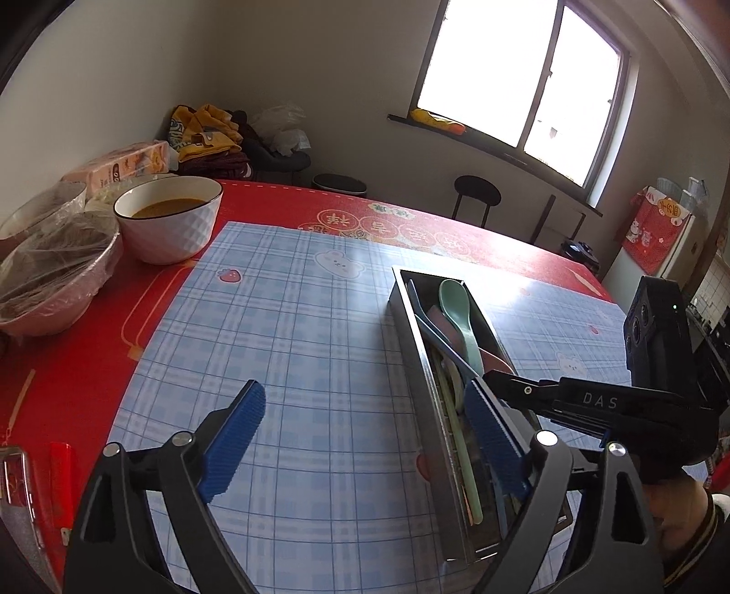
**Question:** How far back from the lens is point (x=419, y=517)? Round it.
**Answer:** 15 cm.

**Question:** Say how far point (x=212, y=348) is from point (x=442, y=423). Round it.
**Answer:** 19 cm.

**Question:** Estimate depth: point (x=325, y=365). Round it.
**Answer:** 23 cm.

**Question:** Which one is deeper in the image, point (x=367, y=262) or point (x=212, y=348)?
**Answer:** Point (x=367, y=262).

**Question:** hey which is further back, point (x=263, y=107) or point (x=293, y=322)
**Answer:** Point (x=263, y=107).

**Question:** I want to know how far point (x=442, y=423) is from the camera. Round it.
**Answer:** 17 cm.

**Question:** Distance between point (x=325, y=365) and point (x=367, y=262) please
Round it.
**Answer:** 18 cm.

